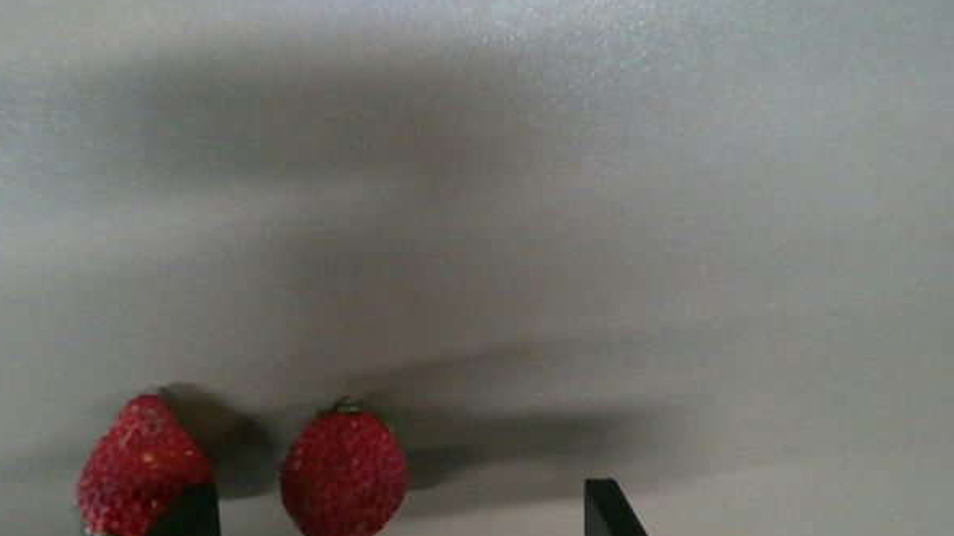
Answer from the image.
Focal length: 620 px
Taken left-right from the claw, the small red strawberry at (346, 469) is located 1.4 cm to the left.
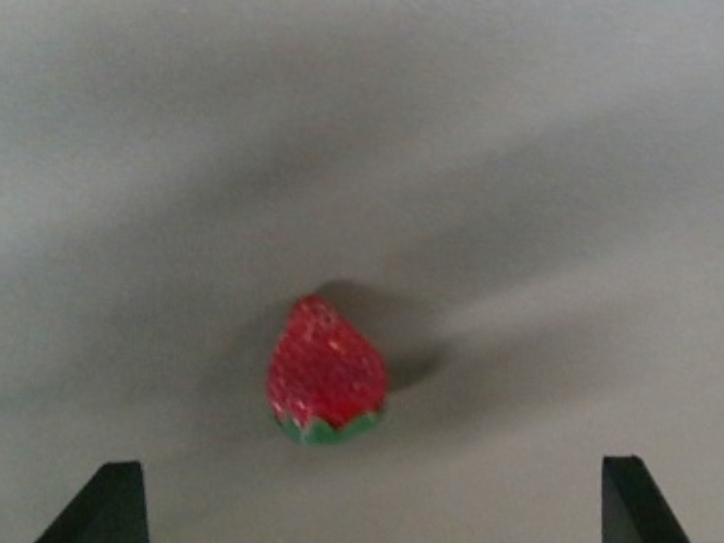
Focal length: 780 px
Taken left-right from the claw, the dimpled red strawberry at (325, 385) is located 1.4 cm to the left.
